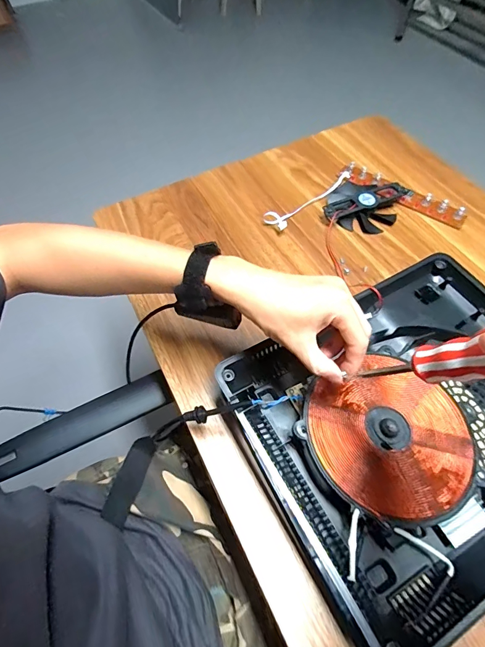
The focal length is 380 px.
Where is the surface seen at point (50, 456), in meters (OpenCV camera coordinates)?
(-0.258, 0.174, 0.508)

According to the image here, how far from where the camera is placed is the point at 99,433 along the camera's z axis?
52.6 centimetres

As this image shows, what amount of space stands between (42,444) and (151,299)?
0.243 metres

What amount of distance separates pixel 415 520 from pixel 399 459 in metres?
0.049

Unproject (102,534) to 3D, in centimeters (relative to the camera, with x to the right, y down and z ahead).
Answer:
(-15.1, 22.1, 42.1)

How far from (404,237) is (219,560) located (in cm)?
51.0

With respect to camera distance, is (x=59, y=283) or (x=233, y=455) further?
(x=233, y=455)

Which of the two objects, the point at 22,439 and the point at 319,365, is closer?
the point at 319,365

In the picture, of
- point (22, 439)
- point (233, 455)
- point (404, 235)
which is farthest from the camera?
point (404, 235)

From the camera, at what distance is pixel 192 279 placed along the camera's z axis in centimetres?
34.5

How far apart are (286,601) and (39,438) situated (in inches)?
13.88

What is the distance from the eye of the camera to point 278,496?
42.1 cm

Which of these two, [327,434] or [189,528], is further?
[189,528]

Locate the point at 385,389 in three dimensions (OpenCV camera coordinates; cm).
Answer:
(14.5, 6.4, 42.5)

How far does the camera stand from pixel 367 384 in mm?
426

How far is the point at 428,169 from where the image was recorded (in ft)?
2.303

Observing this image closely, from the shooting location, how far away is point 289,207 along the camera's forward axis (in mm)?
620

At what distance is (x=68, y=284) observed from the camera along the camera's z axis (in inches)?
13.83

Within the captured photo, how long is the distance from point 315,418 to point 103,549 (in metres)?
0.256

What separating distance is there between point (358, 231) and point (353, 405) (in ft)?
0.992

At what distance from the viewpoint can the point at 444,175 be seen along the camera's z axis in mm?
701

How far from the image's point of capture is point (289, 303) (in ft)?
1.115

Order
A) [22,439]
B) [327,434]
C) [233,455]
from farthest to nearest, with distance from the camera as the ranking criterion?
[22,439], [233,455], [327,434]
